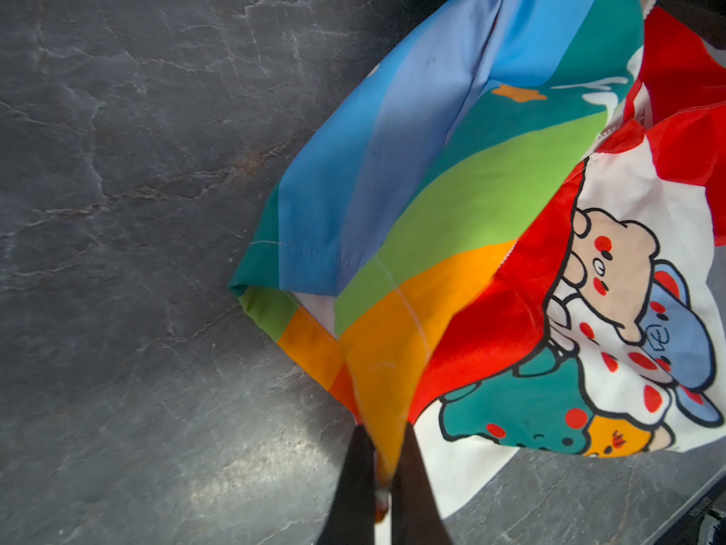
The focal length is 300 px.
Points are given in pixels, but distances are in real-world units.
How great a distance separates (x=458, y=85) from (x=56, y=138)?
0.178m

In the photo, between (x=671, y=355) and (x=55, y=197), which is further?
(x=671, y=355)

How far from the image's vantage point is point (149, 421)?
0.143 m

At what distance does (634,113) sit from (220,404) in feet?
1.163

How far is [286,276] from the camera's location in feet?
0.479

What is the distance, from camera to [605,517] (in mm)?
269

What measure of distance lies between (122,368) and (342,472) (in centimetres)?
12.4

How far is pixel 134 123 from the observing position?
0.468ft

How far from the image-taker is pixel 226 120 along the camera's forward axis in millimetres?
157

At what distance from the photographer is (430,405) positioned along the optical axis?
175 mm

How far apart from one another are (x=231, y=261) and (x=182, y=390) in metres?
0.060

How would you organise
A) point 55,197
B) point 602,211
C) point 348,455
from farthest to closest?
point 602,211 → point 55,197 → point 348,455

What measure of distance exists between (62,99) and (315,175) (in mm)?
108

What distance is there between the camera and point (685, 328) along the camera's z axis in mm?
202

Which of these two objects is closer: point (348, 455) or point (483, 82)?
point (348, 455)

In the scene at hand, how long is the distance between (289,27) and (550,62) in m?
0.139

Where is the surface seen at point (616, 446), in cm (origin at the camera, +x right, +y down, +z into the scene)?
(14.1, 9.0, 16.4)

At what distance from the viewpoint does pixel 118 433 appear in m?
0.139

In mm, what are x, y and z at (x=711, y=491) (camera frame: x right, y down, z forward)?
(414, 243, 346)

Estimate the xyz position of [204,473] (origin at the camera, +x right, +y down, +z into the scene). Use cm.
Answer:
(-7.5, 9.0, 15.1)

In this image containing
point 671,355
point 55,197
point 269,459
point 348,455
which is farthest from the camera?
point 671,355

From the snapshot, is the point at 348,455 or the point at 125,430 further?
the point at 125,430

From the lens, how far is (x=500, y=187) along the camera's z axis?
105 millimetres
